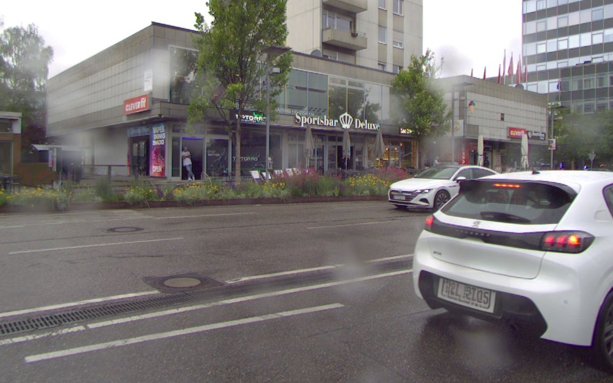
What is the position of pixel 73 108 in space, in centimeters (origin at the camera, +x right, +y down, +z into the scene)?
(-1648, -561, 3265)

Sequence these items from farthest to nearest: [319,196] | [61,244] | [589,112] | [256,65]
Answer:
[589,112] > [256,65] > [319,196] > [61,244]

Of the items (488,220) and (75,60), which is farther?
(75,60)

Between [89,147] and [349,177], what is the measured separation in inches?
841

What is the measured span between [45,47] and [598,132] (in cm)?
7568

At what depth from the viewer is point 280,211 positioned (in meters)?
13.5

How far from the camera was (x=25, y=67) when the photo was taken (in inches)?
2413

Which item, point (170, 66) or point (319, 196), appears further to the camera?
point (170, 66)

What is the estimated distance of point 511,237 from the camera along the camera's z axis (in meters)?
3.58

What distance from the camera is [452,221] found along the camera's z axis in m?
3.68

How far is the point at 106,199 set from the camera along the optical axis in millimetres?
13608

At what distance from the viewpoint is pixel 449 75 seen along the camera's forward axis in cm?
3770

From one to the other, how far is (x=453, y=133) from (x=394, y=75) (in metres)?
7.48

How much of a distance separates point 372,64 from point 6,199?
34.9 m

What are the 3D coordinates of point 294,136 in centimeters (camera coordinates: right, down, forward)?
(-82, -340, 3047)

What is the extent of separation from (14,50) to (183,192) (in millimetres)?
61573

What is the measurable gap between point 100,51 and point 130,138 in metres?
5.84

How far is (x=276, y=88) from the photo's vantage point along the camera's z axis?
2374 centimetres

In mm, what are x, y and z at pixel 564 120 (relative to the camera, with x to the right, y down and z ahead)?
(35872, -9669, 69086)

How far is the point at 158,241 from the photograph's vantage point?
8373mm

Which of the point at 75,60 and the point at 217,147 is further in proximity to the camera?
the point at 75,60

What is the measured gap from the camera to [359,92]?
123 ft

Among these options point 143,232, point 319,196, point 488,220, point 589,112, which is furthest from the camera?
point 589,112
